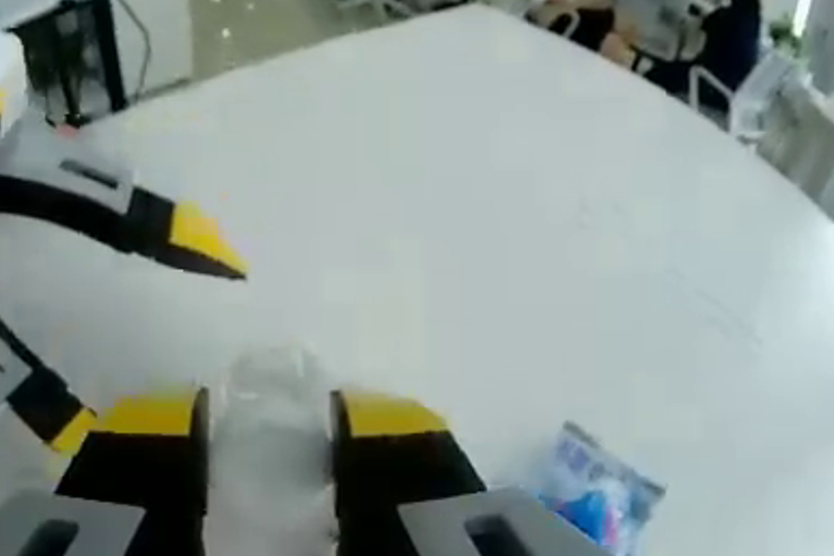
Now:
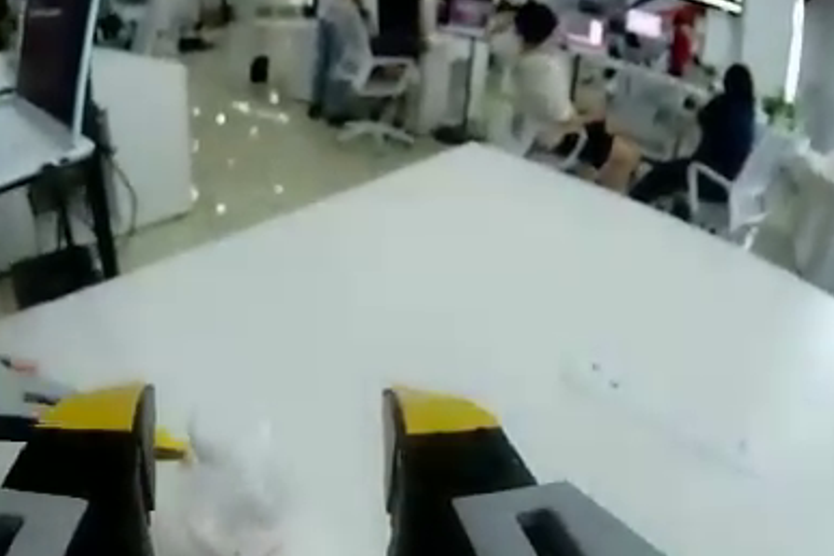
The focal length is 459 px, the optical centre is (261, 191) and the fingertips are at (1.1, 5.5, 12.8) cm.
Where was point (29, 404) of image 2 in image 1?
[67, 173]
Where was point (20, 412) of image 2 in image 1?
[56, 182]
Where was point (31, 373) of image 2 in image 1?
[74, 137]
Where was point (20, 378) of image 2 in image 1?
[61, 139]
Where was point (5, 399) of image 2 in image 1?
[40, 159]
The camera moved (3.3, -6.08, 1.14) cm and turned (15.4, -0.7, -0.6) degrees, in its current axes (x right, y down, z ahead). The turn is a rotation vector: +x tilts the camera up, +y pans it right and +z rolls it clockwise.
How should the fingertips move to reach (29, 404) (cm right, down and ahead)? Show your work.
In image 1: (67, 173)
Lens distortion: too large to triangulate
Depth ≈ 18.3 cm
Right of the camera ≈ -11.2 cm
Down from the camera ≈ 10.3 cm
From the fingertips = (right, down, depth) − fingertips = (-11.2, 10.3, 18.3) − (1.1, 5.5, 12.8) = (-12.3, 4.8, 5.5) cm
Between the fingers? no
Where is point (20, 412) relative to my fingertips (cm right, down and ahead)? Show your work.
In image 1: (56, 182)
Lens distortion: too large to triangulate
Depth ≈ 17.7 cm
Right of the camera ≈ -11.4 cm
Down from the camera ≈ 10.5 cm
From the fingertips = (right, down, depth) − fingertips = (-11.4, 10.5, 17.7) − (1.1, 5.5, 12.8) = (-12.5, 5.0, 4.9) cm
Between the fingers? no
